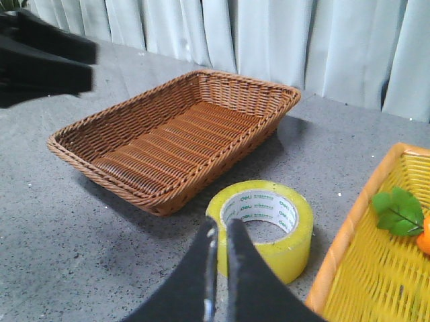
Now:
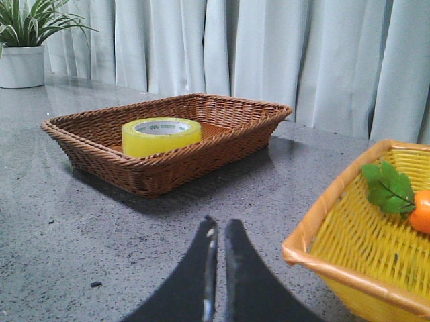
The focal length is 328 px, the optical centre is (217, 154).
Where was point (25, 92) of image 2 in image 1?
hidden
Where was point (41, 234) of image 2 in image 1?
[70, 272]
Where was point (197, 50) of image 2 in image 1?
[195, 9]
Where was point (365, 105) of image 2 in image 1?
[379, 77]
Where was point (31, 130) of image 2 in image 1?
[36, 123]
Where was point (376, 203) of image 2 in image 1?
[385, 228]
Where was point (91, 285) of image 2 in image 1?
out of view
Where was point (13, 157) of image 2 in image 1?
[26, 166]
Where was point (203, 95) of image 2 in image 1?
[206, 72]
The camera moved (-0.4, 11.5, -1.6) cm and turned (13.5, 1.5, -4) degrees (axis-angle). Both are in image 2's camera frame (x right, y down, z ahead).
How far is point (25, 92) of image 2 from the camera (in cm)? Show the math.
In image 1: hidden, so can't triangulate
Depth ≈ 104.0 cm
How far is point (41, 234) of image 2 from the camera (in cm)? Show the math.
In image 1: (70, 272)
Lens distortion: small
Corrected for the turn = (70, 272) rotated by (-13.5, -1.5, 4) degrees = (29, 359)
Disparity in y = 359 - 234 = 125 px
Pixels from centre = 359 - 154 = 205 px
Depth = (focal length × move down - pixels from centre × move ahead) / disparity = (328 × 11.5 - 205 × (-1.6)) / 125 = (3772 - (-328)) / 125 = 4100 / 125 = 32.8 cm
